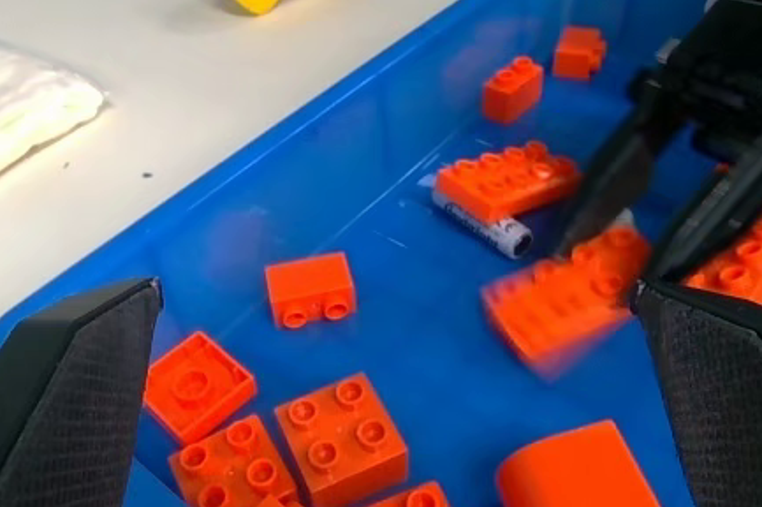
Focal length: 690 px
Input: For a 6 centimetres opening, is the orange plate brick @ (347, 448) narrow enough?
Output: Yes.
